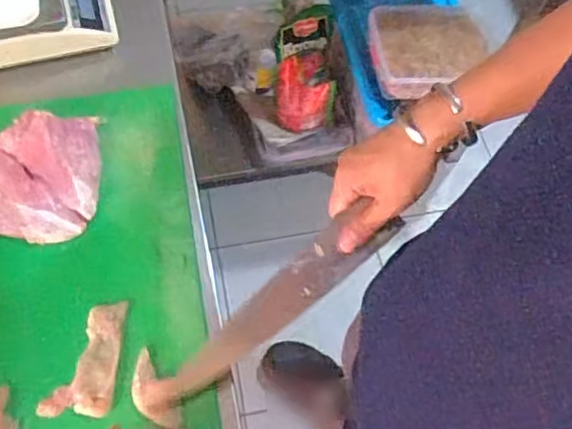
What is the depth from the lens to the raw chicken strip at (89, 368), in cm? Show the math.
Opposite edges: (120, 301), (56, 417)
Physical size parallel to the image plane ~ 12.1 cm
Size in the image = sqrt((120 - 56)**2 + (417 - 301)**2) = 132 px
Focal length ~ 620 px
Distance = focal length * physical size / size in the image = 620 * 12.1 / 132 = 56.8 cm
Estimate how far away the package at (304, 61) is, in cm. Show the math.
Opposite edges: (306, 8), (305, 132)
Physical size parallel to the image plane ~ 29.8 cm
Size in the image = sqrt((306 - 305)**2 + (132 - 8)**2) = 124 px
Distance = focal length * physical size / size in the image = 620 * 29.8 / 124 = 149.0 cm
